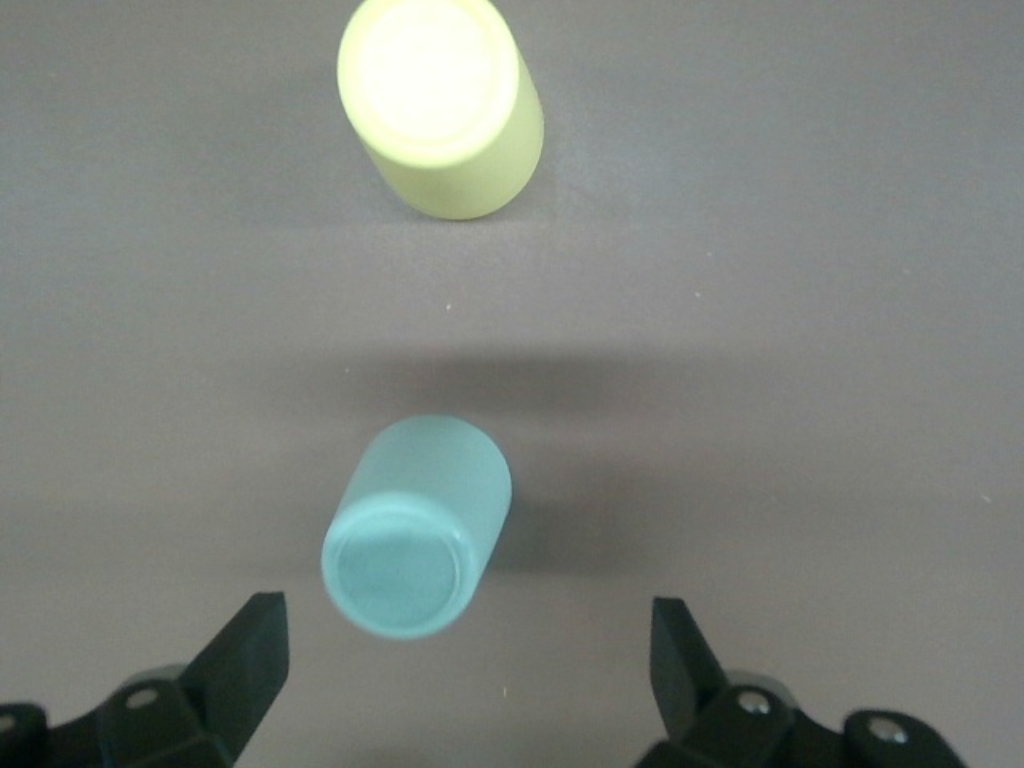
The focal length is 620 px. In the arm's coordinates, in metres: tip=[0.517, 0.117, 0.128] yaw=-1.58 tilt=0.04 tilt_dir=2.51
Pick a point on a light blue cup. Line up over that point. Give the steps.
Light blue cup: pixel (421, 516)
Where the gripper would land: (491, 508)
Error right in the image ≈ -0.022 m
Error up in the image ≈ 0.009 m
Image right, in the arm's axes = (cos(yaw), sin(yaw)) = (cos(-1.58), sin(-1.58)) = (-0.009, -1.000)
Image up, in the arm's axes = (-sin(yaw), cos(yaw)) = (1.000, -0.009)
Move = error right × image right + error up × image up = -0.022 × (-0.009, -1.000) + 0.009 × (1.000, -0.009) = (0.009, 0.022) m
Goal = tip + move = (0.517, 0.117) + (0.009, 0.022) = (0.526, 0.139) m
Length of the move = √(0.009² + 0.022²) = 0.024 m
Lined up to begin with (within 0.02 m)? 0.024 ≥ 0.02, so no
